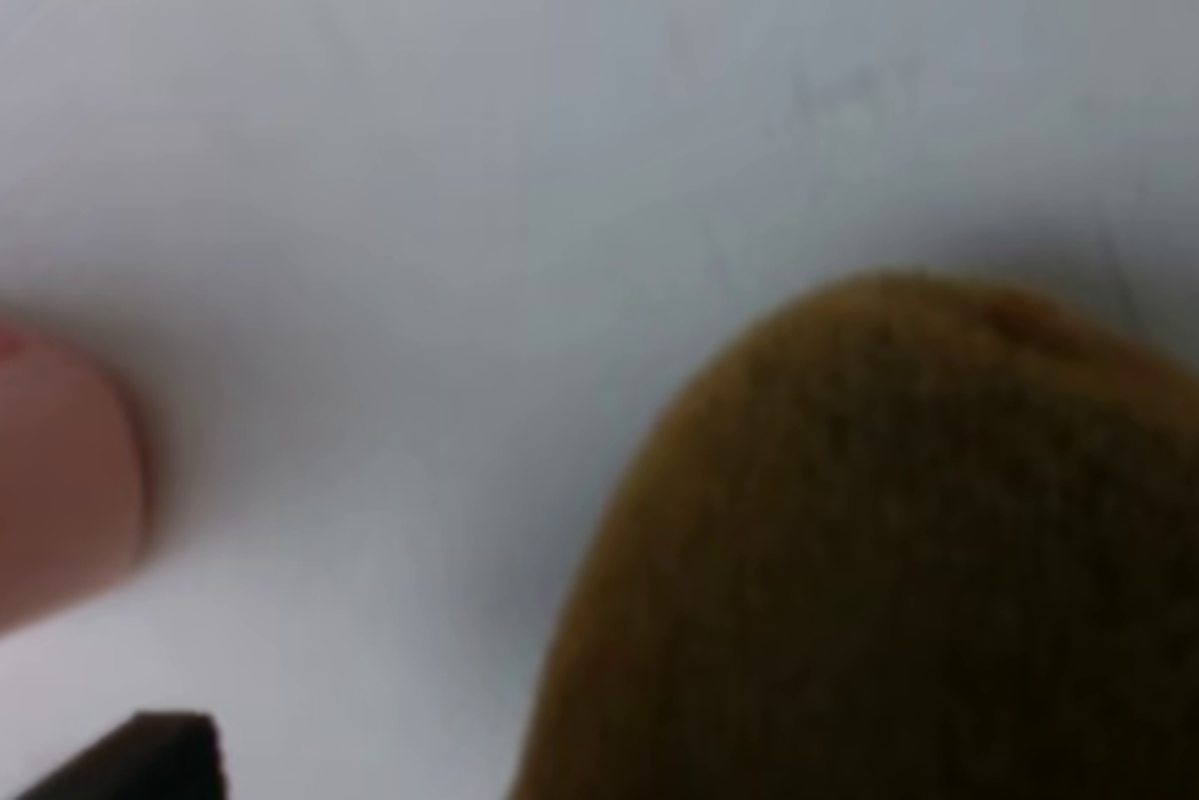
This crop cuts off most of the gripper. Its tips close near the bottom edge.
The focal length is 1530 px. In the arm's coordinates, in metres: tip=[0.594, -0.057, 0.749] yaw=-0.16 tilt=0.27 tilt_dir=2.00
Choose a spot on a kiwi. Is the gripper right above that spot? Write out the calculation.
Kiwi: pixel (931, 686)
Going straight down, the gripper lands at: (825, 784)
Error right in the picture ~ 0.008 m
Error up in the picture ~ 0.011 m
Picture right, in the arm's axes = (cos(yaw), sin(yaw)) = (cos(-0.16), sin(-0.16)) = (0.987, -0.159)
Picture up, in the arm's axes = (-sin(yaw), cos(yaw)) = (0.159, 0.987)
Move = error right * picture right + error up * picture up = 0.008 * (0.987, -0.159) + 0.011 * (0.159, 0.987) = (0.010, 0.010) m
Target = tip + move = (0.594, -0.057) + (0.010, 0.010) = (0.604, -0.047) m
Length of the move = sqrt(0.010**2 + 0.010**2) = 0.014 m
Lined up (within 0.02 m)? 0.014 < 0.02, so yes
